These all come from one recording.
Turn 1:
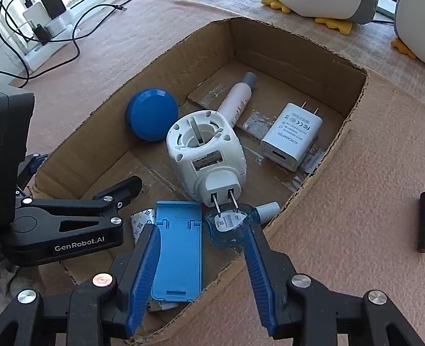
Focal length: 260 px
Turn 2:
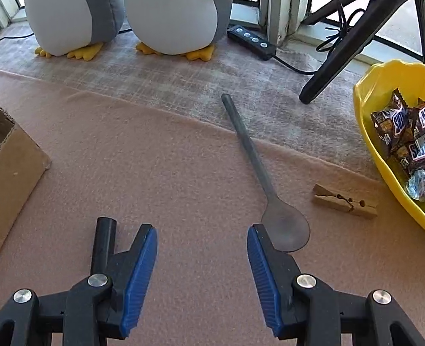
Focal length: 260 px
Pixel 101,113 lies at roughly 261 millimetres from the camera.
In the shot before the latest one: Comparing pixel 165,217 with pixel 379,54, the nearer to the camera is pixel 165,217.
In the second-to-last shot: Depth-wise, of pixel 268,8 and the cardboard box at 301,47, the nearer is the cardboard box at 301,47.
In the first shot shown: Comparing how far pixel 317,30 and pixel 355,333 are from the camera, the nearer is pixel 355,333.
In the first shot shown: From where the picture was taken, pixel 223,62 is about 284 millimetres away.
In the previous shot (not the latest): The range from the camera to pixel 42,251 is 129 millimetres.
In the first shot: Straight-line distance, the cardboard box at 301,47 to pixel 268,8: 204 millimetres.
